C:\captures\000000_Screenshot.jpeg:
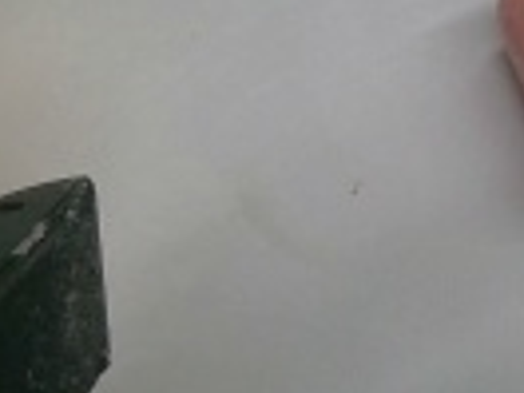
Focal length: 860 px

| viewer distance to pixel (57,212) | 3.3 in |
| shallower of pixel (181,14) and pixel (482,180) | pixel (482,180) |
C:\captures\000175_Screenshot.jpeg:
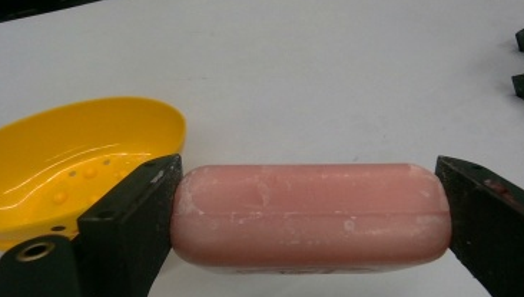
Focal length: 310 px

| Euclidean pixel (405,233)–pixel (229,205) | 1.8 in |
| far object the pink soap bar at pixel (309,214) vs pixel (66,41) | pixel (66,41) |
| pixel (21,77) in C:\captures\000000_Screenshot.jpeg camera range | 7.0 in |
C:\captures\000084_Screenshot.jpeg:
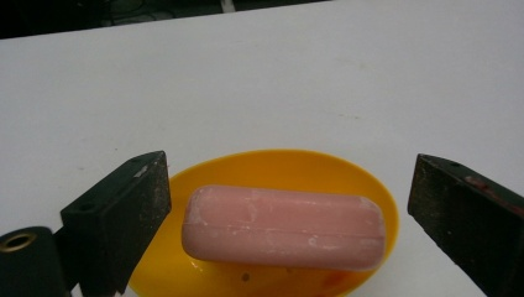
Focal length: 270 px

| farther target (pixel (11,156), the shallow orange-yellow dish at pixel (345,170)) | pixel (11,156) |
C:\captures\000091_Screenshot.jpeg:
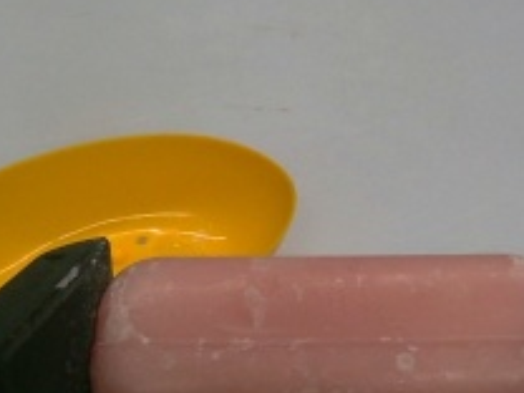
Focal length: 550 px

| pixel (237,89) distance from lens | 12.1 in |
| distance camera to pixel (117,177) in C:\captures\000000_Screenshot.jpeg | 6.4 in |
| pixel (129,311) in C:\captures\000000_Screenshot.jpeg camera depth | 5.8 in |
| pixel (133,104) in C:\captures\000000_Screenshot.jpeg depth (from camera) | 6.7 in |
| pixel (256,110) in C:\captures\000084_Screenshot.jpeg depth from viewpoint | 9.1 in |
